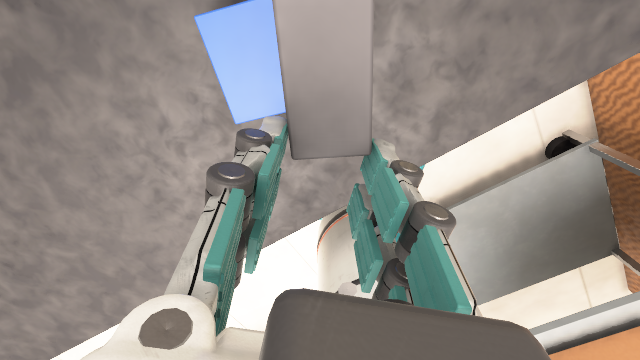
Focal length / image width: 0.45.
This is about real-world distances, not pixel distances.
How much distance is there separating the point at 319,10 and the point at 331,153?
2.41 inches

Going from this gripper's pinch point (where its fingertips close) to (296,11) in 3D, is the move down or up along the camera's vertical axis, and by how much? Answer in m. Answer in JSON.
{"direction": "up", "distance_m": 0.069}

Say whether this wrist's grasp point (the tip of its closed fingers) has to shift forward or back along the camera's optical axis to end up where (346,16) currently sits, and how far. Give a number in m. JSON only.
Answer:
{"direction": "back", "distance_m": 0.031}

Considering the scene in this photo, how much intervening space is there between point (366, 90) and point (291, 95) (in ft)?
0.109

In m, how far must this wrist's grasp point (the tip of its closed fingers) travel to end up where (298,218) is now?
0.364

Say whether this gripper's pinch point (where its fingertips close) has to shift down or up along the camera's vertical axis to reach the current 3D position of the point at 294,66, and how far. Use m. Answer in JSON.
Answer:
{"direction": "up", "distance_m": 0.051}

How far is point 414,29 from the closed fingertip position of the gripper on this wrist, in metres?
0.314

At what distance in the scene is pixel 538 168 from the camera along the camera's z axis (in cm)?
116.1

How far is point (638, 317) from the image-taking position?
2.386 ft

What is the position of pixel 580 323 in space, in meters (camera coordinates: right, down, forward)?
(0.637, 0.351, 0.736)

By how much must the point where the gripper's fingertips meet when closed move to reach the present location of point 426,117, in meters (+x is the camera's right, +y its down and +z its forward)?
(0.150, -0.092, 0.276)

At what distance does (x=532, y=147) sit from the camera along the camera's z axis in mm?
1270

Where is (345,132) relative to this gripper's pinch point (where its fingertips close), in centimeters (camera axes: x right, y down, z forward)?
(1.2, -2.6, -0.8)

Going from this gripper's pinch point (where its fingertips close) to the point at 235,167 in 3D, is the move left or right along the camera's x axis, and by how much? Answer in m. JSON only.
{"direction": "left", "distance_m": 0.028}

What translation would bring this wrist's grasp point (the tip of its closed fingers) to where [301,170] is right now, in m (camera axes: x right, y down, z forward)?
(-0.029, -0.018, 0.314)

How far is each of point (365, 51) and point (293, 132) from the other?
4.7cm

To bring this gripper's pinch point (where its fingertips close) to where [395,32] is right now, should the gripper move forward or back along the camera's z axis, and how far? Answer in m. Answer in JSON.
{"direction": "forward", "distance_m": 0.224}

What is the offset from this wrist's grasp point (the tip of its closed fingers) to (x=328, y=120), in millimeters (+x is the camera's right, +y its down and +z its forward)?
(4, -31, -10)

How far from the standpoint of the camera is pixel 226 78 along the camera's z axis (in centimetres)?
34.0

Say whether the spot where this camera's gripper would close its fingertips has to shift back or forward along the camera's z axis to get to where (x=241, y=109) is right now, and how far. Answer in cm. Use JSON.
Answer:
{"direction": "forward", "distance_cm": 20.8}
